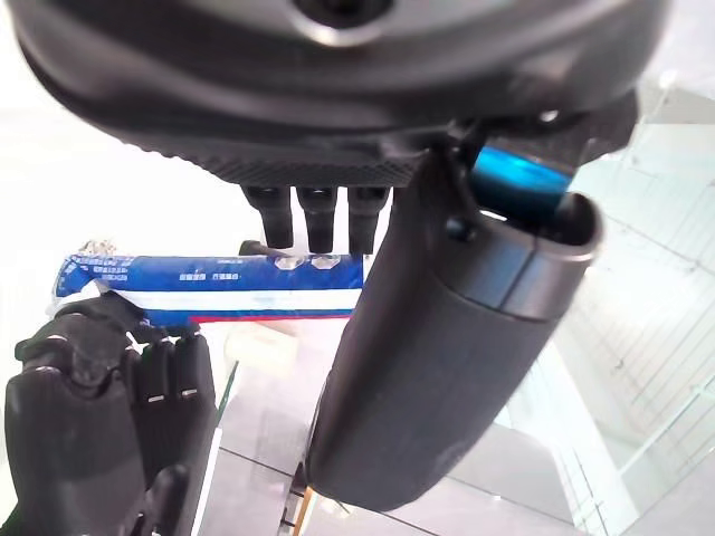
### I need to know: is the point at (374, 456) nearer the camera than the point at (372, 72) is? Answer in JSON.
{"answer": false}

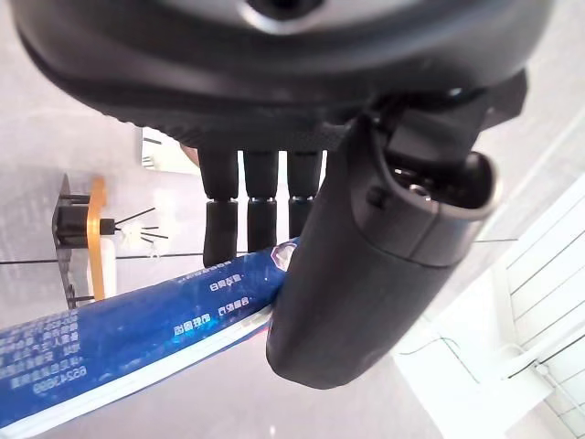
### I need to know: is the point at (111, 362) nearer the camera than the point at (159, 208) is? Answer in JSON.
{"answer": true}

